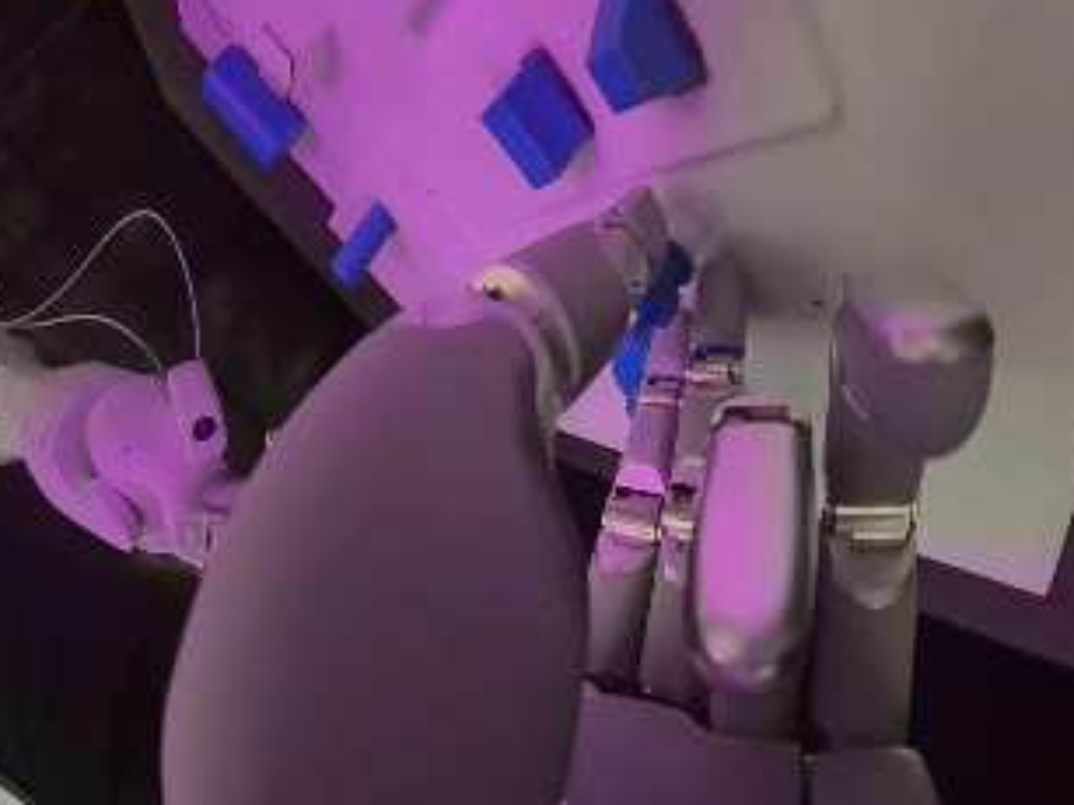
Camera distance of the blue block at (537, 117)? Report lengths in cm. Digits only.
10.2
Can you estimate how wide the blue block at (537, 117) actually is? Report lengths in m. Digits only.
0.019
